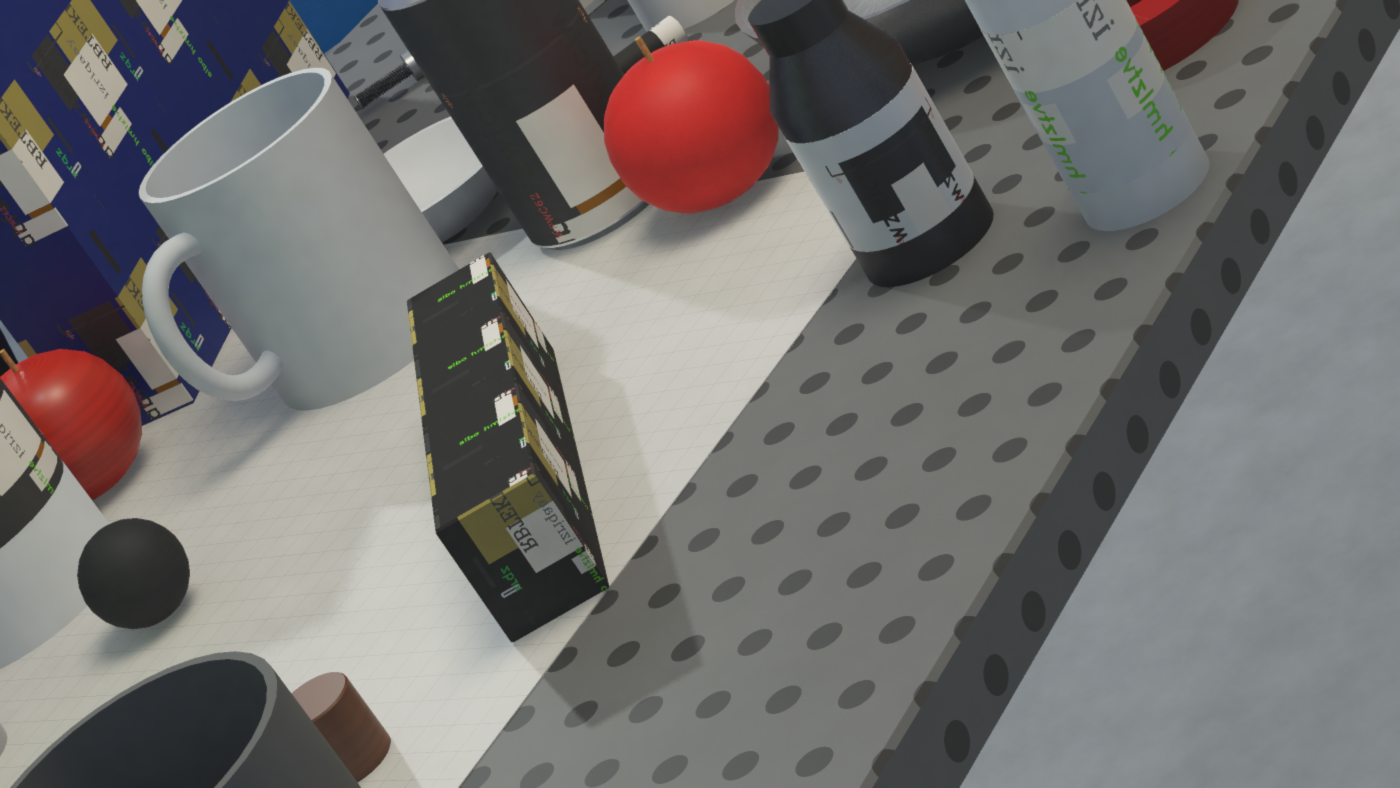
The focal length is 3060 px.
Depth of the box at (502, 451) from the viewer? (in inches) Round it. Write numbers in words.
Thirty-seven inches.
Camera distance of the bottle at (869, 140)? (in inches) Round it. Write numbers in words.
Thirty-nine inches.
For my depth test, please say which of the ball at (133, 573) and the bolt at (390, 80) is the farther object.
The bolt.
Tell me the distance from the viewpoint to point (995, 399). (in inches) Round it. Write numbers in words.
Thirty-six inches.
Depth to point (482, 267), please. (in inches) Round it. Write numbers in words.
Forty-three inches.
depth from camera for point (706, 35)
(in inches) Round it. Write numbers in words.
Fifty-two inches.
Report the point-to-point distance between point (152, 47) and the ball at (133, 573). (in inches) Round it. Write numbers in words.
Fourteen inches.
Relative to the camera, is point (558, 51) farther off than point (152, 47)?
No.
